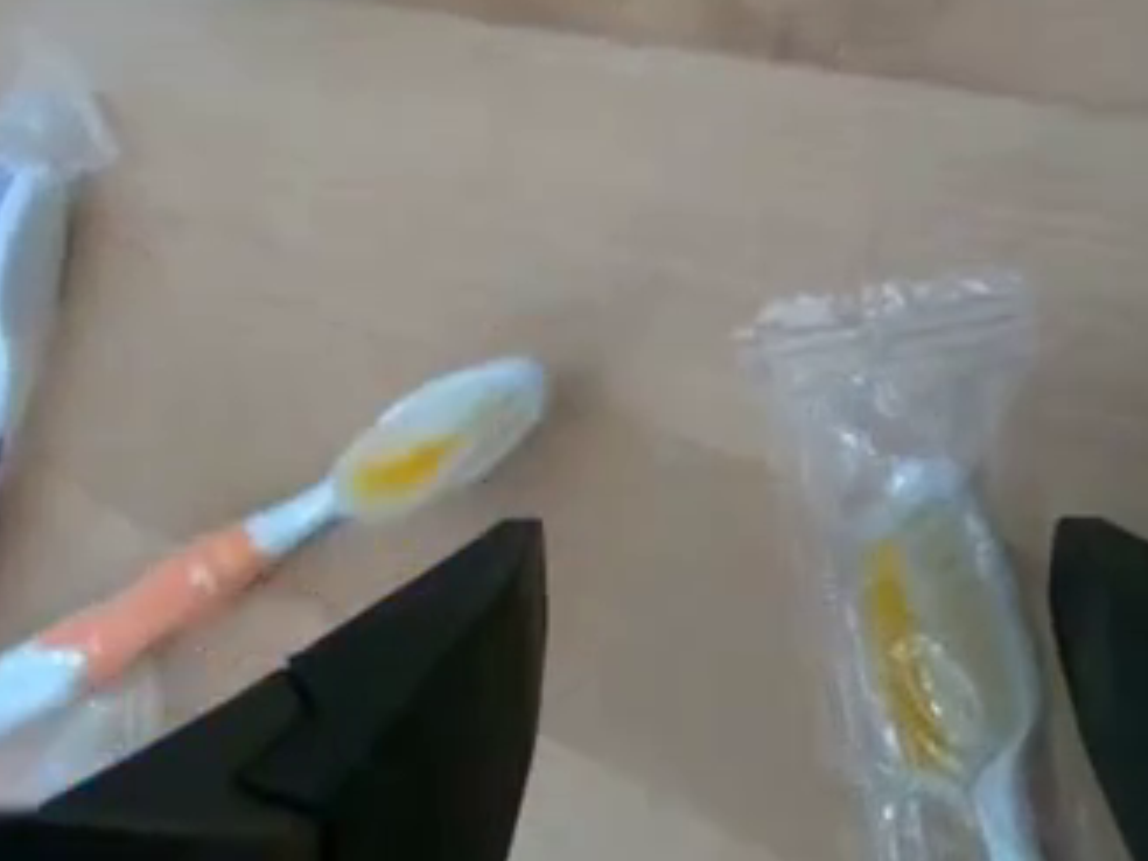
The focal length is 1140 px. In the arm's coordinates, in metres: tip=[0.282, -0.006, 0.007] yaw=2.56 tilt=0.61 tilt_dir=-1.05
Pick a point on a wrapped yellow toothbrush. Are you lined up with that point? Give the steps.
Wrapped yellow toothbrush: pixel (939, 673)
Where the gripper would land if lowered vertically: (887, 534)
Error right in the image ≈ 0.006 m
Error up in the image ≈ -0.014 m
Image right, in the arm's axes = (cos(yaw), sin(yaw)) = (cos(2.56), sin(2.56)) = (-0.836, 0.549)
Image up, in the arm's axes = (-sin(yaw), cos(yaw)) = (-0.549, -0.836)
Move = error right × image right + error up × image up = 0.006 × (-0.836, 0.549) + (-0.014) × (-0.549, -0.836) = (0.003, 0.015) m
Goal = tip + move = (0.282, -0.006) + (0.003, 0.015) = (0.285, 0.009) m
Distance to move = √(0.003² + 0.015²) = 0.015 m
Lined up (within 0.02 m)? 0.015 < 0.02, so yes
